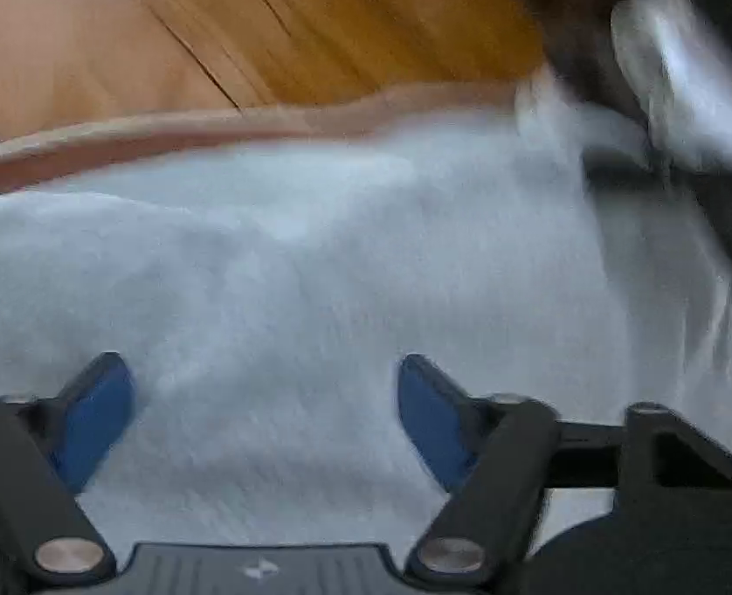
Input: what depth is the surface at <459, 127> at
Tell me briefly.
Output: About 44.5 centimetres from the camera.
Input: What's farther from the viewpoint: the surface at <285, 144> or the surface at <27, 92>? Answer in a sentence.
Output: I think the surface at <285, 144>.
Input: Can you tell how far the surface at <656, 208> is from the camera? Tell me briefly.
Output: 39.6 centimetres or so.
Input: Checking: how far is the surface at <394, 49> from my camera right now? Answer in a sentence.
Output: It's roughly 49.7 centimetres from the lens.
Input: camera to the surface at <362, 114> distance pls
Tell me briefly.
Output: 39.3 centimetres from the camera.
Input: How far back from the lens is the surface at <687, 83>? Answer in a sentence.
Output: I'd say 37.9 centimetres.
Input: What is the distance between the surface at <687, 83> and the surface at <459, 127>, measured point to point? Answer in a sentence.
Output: My estimate is 16.6 centimetres.
